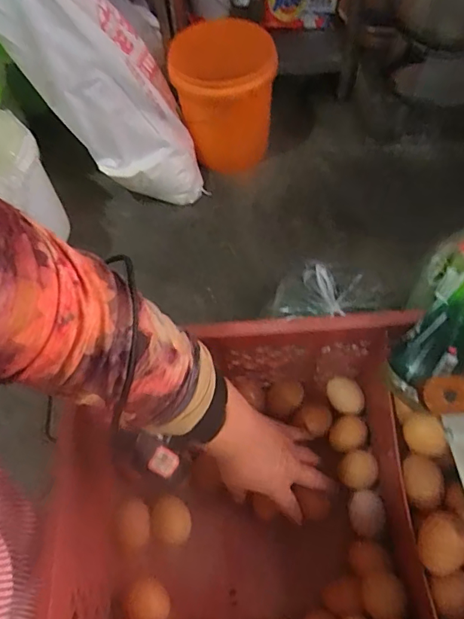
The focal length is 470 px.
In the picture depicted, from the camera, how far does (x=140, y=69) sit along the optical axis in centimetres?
126.1

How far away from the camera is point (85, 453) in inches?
18.02

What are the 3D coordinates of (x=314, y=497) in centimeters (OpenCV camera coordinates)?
(9.0, 20.3, 51.8)

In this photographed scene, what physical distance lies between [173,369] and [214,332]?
0.126 m

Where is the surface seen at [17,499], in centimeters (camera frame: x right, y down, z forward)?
(-22.6, 19.8, 51.1)

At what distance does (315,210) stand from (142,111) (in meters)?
0.624

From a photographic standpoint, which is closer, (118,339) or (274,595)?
(118,339)

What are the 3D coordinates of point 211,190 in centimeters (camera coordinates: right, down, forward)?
(-6.6, -39.1, 151.4)

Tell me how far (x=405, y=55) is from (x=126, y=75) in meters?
0.841

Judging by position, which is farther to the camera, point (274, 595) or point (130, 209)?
point (130, 209)

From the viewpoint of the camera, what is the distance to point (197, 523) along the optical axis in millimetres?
575

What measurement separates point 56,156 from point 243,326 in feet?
3.648

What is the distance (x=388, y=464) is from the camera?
1.766 feet

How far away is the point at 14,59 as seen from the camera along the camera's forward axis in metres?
1.114

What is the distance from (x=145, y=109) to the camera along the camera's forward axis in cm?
126.2

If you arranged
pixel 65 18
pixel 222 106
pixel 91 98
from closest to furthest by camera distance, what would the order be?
pixel 65 18, pixel 91 98, pixel 222 106

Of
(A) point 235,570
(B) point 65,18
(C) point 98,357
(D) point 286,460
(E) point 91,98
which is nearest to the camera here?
(C) point 98,357

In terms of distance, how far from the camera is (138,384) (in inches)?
13.83

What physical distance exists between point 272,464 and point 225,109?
4.019ft

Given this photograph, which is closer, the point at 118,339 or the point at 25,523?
the point at 118,339

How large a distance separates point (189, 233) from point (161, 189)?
17.5 centimetres

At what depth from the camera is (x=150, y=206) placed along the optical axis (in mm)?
1490

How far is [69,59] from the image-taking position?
3.456 feet
